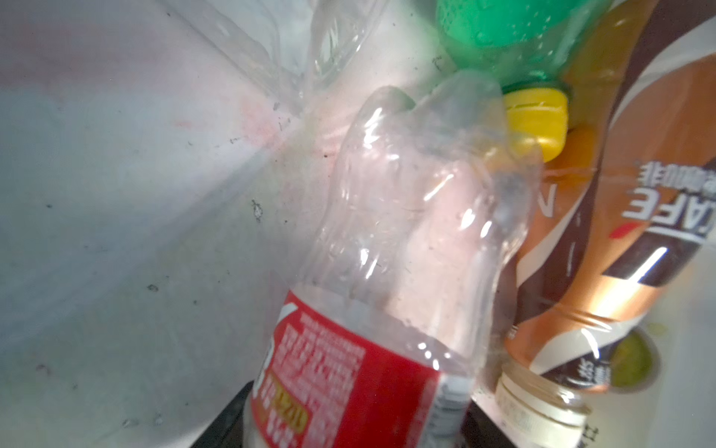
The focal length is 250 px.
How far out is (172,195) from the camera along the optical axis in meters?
0.098

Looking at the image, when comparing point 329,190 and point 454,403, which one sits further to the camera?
point 329,190

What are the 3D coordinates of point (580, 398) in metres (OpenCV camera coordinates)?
(0.101, 0.062, 0.109)

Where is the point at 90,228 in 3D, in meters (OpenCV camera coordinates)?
(-0.094, -0.006, 0.092)

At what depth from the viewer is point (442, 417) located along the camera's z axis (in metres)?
0.059

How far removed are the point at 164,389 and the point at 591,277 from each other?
0.547 feet

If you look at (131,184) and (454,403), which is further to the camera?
(131,184)

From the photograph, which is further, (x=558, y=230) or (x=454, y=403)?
(x=558, y=230)

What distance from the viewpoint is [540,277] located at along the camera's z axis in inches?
4.19

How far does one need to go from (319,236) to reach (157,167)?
67mm

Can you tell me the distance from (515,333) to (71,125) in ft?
0.640

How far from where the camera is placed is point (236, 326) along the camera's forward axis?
10.3 centimetres

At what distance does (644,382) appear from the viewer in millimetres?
103

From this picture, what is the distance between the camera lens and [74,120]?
0.296ft

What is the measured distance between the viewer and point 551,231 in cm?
10.2

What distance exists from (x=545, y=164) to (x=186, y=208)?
0.148m

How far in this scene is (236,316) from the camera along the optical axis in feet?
0.339
